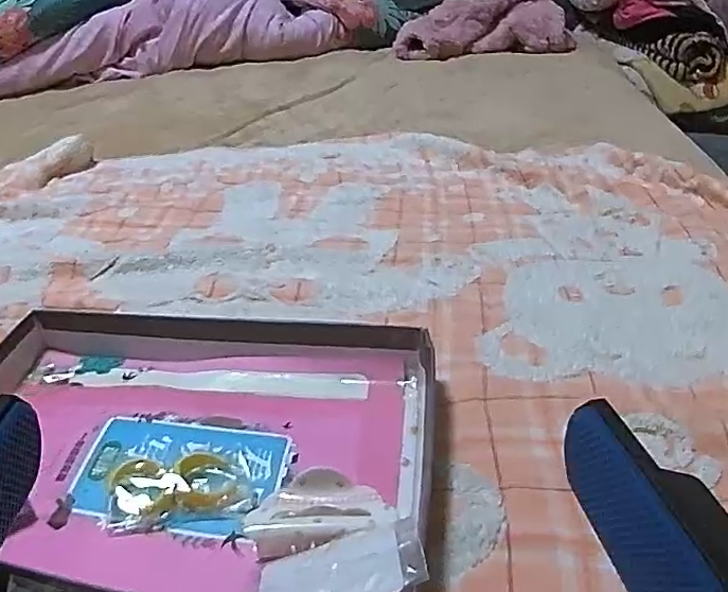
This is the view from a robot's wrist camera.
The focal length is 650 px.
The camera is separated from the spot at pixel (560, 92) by 111 cm.
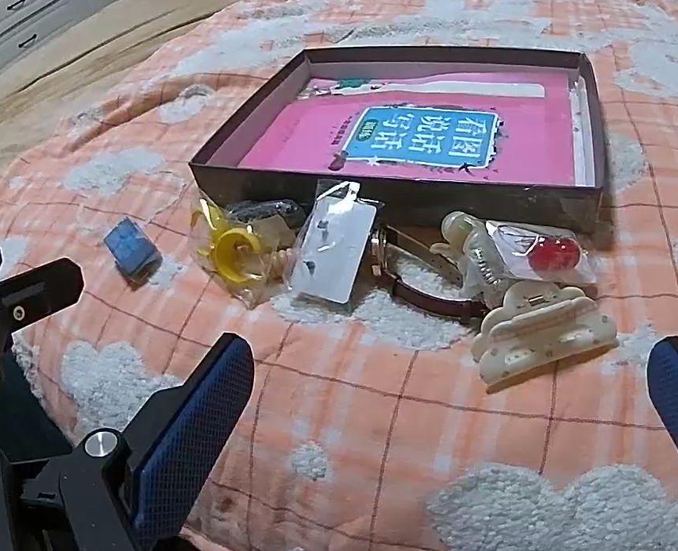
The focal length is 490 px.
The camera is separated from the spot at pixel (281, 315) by 30 cm.
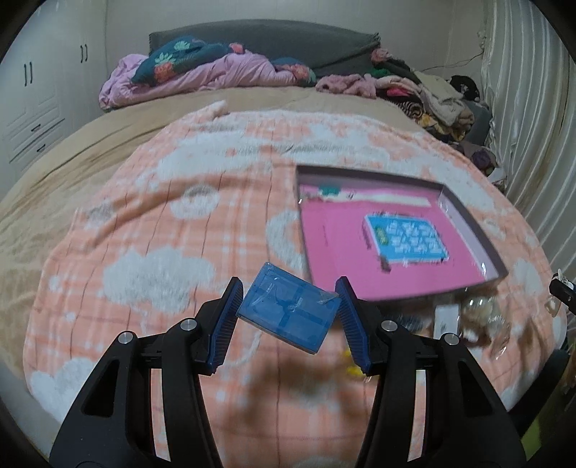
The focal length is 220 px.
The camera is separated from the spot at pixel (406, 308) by 18 cm.
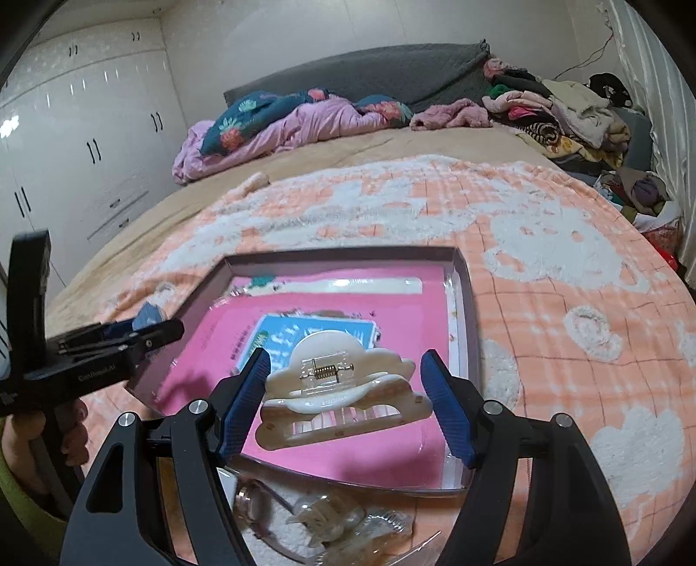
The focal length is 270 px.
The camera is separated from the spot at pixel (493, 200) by 41 cm.
